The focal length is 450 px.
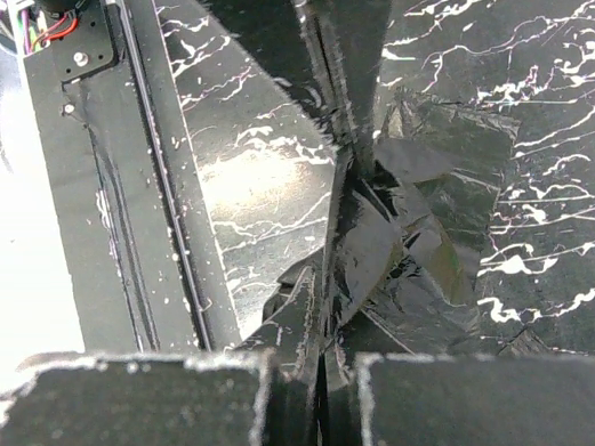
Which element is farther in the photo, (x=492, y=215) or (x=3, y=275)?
(x=3, y=275)

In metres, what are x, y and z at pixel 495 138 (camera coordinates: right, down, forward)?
(0.176, -0.075, 0.387)

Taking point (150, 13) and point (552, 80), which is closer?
point (552, 80)

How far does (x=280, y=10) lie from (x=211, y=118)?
0.380m

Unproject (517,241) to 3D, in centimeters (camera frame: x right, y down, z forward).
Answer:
(19.1, 1.6, 37.4)

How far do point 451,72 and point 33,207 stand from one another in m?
0.451

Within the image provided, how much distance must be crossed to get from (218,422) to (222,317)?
1.378ft

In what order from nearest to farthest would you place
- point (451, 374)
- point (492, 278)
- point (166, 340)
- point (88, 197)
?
1. point (451, 374)
2. point (492, 278)
3. point (166, 340)
4. point (88, 197)

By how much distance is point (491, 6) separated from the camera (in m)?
0.400

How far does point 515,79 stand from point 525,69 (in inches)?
0.51

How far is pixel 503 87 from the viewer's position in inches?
15.35

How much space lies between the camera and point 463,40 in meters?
0.403

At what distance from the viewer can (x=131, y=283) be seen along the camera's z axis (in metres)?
0.457

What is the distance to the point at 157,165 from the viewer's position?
0.470 metres

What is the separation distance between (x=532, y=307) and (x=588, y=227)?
0.083 metres

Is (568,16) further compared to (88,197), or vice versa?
(88,197)

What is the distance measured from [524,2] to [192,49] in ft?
1.074

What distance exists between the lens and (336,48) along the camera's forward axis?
4.25 inches

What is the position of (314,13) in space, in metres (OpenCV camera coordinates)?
(0.004, -0.047, 0.100)

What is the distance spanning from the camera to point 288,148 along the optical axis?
1.426 ft

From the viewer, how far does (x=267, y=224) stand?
43.2cm

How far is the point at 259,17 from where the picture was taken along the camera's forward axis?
0.093m

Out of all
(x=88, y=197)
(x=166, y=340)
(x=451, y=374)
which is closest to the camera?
(x=451, y=374)
